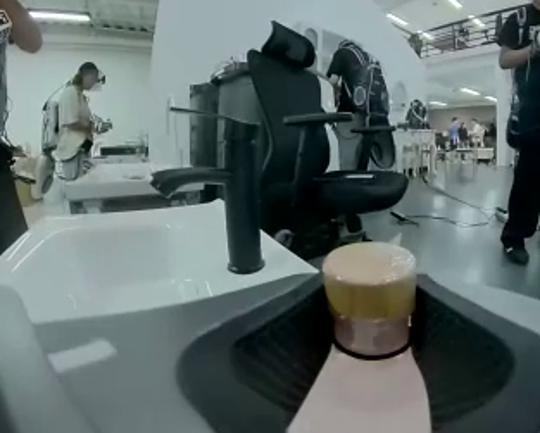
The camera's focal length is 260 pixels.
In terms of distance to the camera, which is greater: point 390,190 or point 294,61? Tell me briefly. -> Point 294,61, by depth.
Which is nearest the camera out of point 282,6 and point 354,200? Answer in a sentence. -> Pretty sure it's point 354,200.
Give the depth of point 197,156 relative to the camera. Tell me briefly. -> Roughly 5.8 feet.
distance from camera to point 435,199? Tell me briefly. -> Roughly 7.3 feet.
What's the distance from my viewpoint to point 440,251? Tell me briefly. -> Close to 4.1 feet.
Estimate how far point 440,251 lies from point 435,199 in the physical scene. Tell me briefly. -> Somewhere around 4.1 feet.
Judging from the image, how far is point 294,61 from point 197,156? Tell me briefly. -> About 3.0 feet apart.
